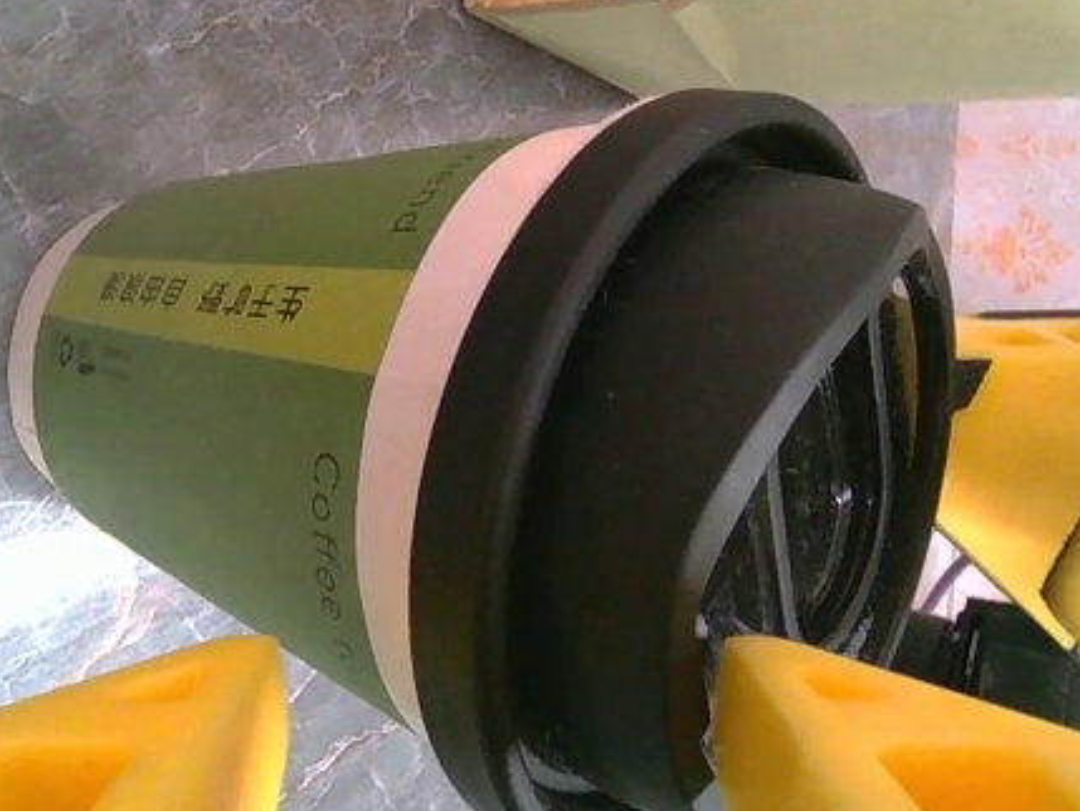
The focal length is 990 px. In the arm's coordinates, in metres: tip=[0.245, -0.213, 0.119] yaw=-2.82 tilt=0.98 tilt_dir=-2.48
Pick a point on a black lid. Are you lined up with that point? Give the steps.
Black lid: at (696, 411)
Going straight down, the gripper lands at: (498, 681)
Gap right in the image ≈ 0.005 m
Gap up in the image ≈ 0.028 m
Image right, in the arm's axes = (cos(yaw), sin(yaw)) = (cos(-2.82), sin(-2.82)) = (-0.949, -0.316)
Image up, in the arm's axes = (-sin(yaw), cos(yaw)) = (0.316, -0.949)
Move = gap right × image right + gap up × image up = 0.005 × (-0.949, -0.316) + 0.028 × (0.316, -0.949) = (0.004, -0.028) m
Goal = tip + move = (0.245, -0.213) + (0.004, -0.028) = (0.249, -0.241) m
Distance to move = √(0.004² + (-0.028)²) = 0.028 m
Lined up (within 0.02 m)? 0.028 ≥ 0.02, so no
